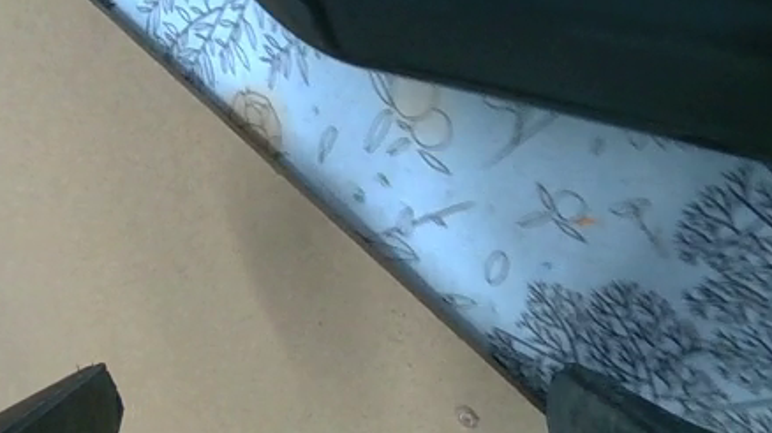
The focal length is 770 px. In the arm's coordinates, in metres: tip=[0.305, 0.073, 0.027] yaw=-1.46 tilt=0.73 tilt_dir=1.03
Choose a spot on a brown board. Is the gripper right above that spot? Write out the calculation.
Brown board: pixel (41, 224)
Where the gripper would land: (405, 323)
Error right in the image ≈ -0.131 m
Error up in the image ≈ -0.005 m (measured parallel to the ground, though from here the point appears above the landing spot)
Image right, in the arm's axes = (cos(yaw), sin(yaw)) = (cos(-1.46), sin(-1.46)) = (0.111, -0.994)
Image up, in the arm's axes = (-sin(yaw), cos(yaw)) = (0.994, 0.111)
Move = error right × image right + error up × image up = -0.131 × (0.111, -0.994) + (-0.005) × (0.994, 0.111) = (-0.020, 0.130) m
New position = tip + move = (0.305, 0.073) + (-0.020, 0.130) = (0.285, 0.203) m
Distance to move = √((-0.020)² + 0.130²) = 0.132 m
Lined up (within 0.02 m)? 0.132 ≥ 0.02, so no
